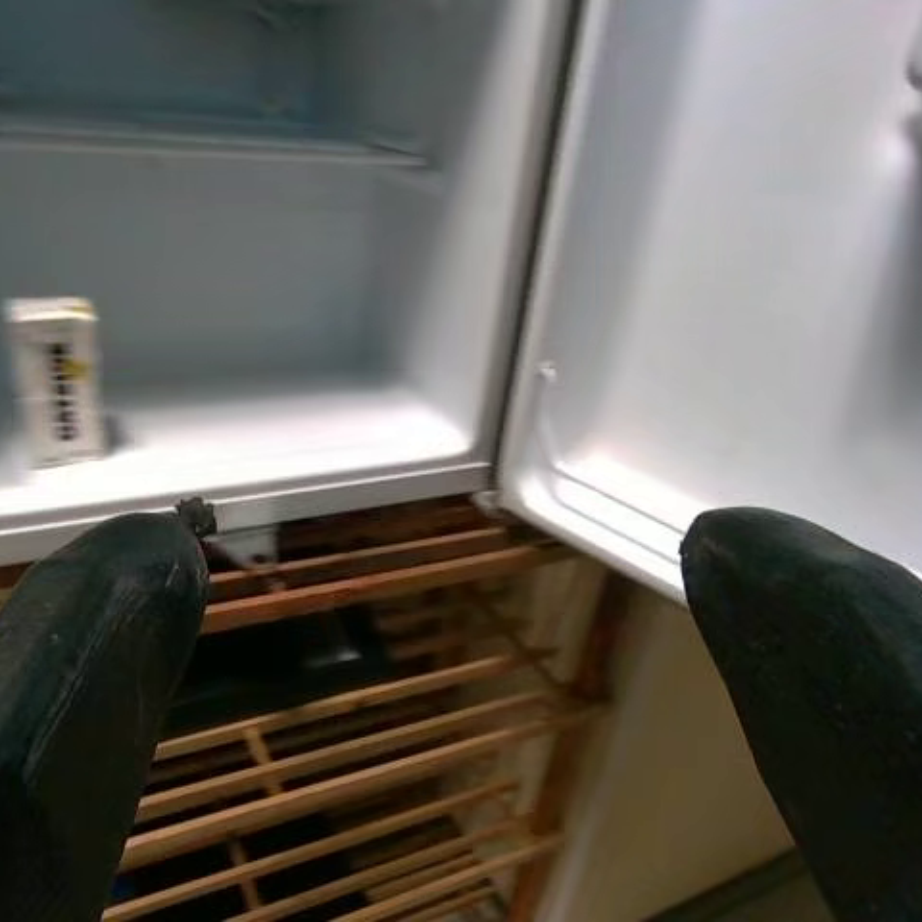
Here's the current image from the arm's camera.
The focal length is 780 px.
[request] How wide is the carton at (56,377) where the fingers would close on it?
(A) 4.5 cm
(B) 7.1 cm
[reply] A
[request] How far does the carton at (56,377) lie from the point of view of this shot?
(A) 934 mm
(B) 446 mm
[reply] B
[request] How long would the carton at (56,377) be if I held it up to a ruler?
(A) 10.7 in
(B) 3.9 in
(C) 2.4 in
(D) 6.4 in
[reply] B
